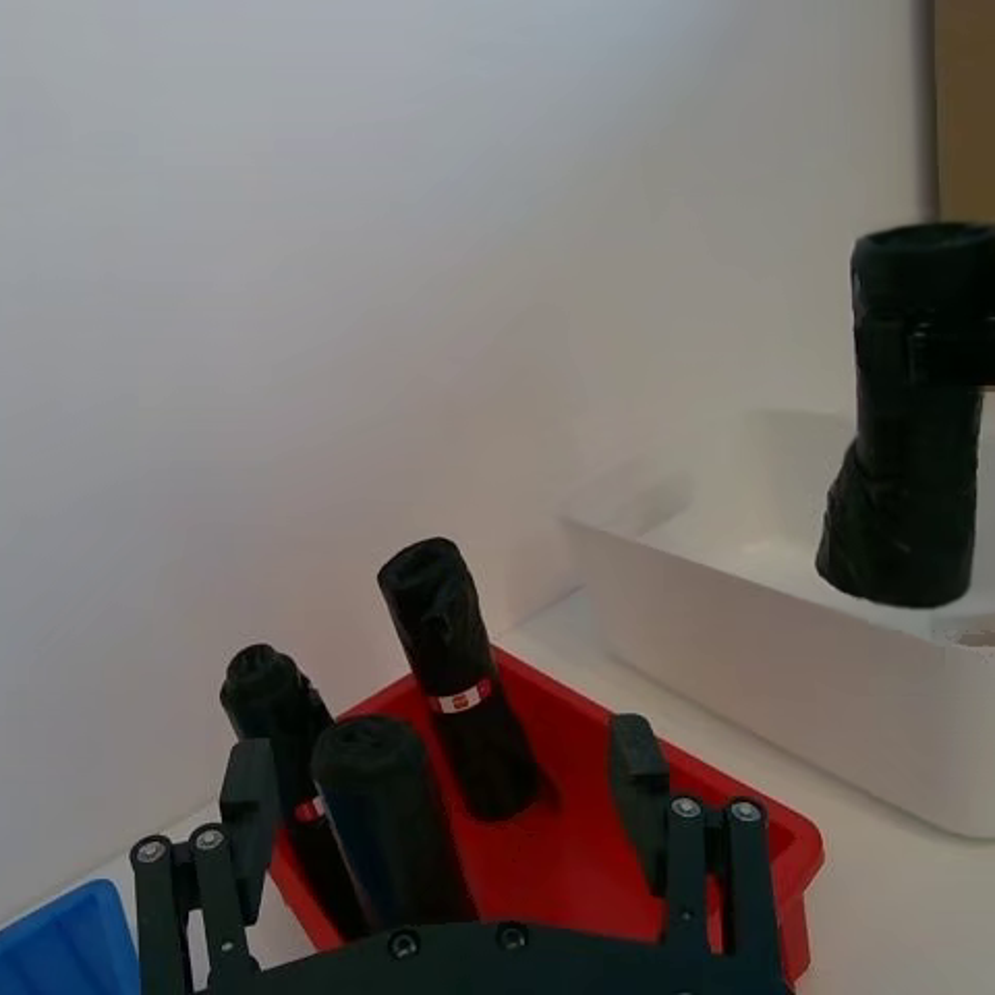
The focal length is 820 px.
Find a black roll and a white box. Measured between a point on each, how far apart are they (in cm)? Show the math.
Black roll: pixel (430, 591), depth ≈ 39.2 cm
White box: pixel (697, 537), depth ≈ 61.3 cm
Offset in the image plane ≈ 20.7 cm
Depth offset = 61.3 − 39.2 = 22.1 cm
Total distance = √(offset in the image plane² + depth offset²) = √(20.7² + 22.1²) = 30.3 cm
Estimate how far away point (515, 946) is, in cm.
12.2
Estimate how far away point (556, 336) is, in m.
0.610
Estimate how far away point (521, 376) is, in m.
0.600
